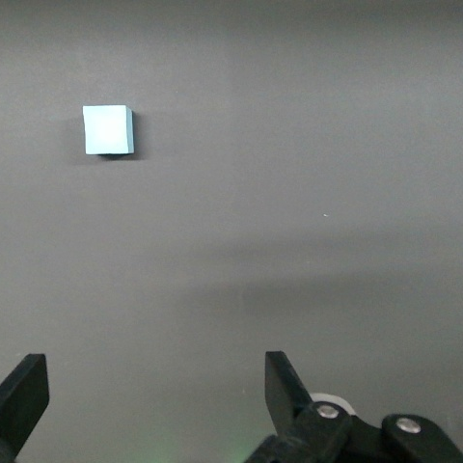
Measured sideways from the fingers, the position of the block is 9 cm to the left.
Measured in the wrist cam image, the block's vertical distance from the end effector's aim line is 18 cm up.
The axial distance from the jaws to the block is 34 cm.
